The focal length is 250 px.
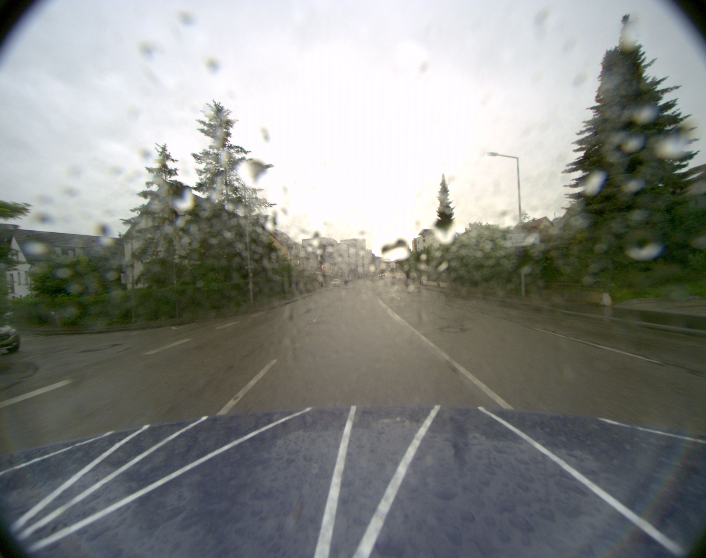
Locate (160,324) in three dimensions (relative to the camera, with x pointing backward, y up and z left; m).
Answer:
(-13.42, -2.30, 10.49)

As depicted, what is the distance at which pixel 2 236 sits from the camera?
542cm

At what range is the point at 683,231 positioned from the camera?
13237mm

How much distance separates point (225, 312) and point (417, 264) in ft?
119

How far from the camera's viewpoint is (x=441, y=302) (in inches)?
609

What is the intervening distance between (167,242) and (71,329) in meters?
9.15

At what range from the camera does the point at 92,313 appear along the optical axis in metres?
16.2

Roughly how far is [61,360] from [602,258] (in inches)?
1064

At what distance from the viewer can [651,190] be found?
15080 millimetres

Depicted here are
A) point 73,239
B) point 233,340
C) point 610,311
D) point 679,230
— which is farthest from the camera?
point 73,239

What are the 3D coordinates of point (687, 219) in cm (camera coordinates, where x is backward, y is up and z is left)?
(-1316, 329, -1769)

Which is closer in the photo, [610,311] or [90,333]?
[610,311]

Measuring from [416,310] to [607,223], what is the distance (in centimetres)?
1467

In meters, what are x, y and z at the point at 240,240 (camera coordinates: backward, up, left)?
(-18.70, 3.14, 8.63)

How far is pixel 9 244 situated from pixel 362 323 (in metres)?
9.35

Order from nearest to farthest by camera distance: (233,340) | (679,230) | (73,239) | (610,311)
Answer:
(233,340) → (610,311) → (679,230) → (73,239)

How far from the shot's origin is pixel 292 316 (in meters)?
12.0

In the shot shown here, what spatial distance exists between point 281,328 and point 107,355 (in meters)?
4.82

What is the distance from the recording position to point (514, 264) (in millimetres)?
15726

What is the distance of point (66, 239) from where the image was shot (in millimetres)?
33146

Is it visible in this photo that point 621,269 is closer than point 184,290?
No

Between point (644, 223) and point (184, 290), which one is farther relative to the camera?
point (644, 223)

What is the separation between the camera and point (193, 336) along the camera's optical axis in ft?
27.9
